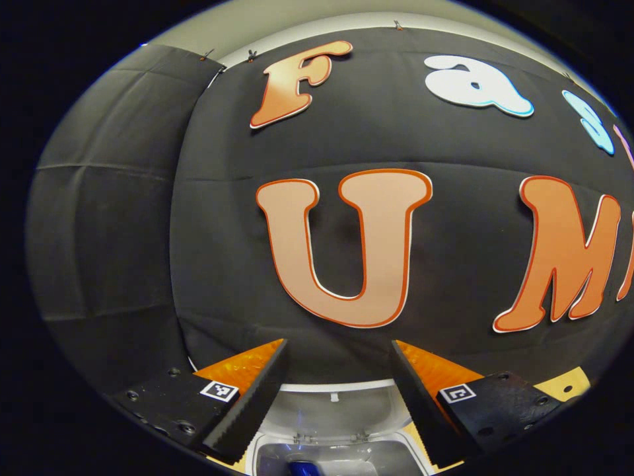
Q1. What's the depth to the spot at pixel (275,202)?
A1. 16.6 inches

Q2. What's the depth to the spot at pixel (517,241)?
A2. 9.4 inches

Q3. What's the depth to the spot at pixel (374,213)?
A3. 12.6 inches

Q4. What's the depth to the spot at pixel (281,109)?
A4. 17.2 inches

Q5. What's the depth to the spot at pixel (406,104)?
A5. 12.5 inches

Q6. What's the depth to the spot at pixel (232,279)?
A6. 19.0 inches

